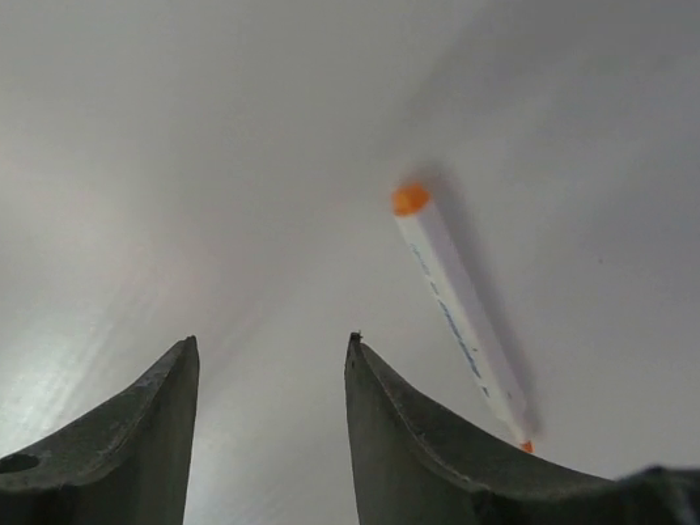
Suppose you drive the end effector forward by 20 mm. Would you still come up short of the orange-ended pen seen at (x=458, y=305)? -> Yes
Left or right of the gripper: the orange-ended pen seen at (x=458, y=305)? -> From what I can see, right.
